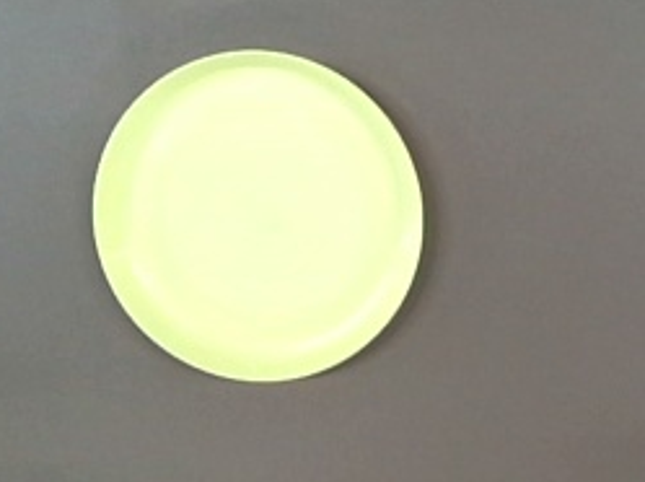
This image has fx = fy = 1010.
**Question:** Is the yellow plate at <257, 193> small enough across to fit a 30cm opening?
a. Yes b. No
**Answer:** a. Yes

